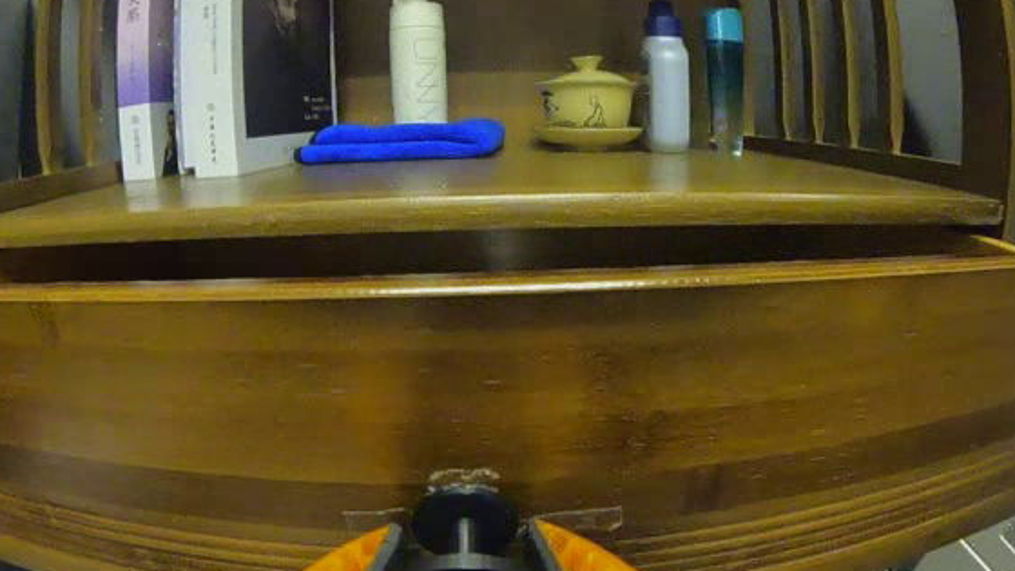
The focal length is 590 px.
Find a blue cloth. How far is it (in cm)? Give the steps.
Location: (468, 138)
Edge pixels: (304, 146), (504, 136)
Size in pixels = sqrt((504 - 304)^2 + (146 - 136)^2) = 200 px
Actual size ≈ 14.1 cm
Depth = focal length * actual size / size in pixels = 590 * 14.1 / 200 = 41.6 cm
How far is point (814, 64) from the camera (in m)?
0.360
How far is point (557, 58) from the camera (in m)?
0.518
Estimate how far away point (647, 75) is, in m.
0.408
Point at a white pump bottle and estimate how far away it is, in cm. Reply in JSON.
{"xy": [419, 29], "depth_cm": 41.3}
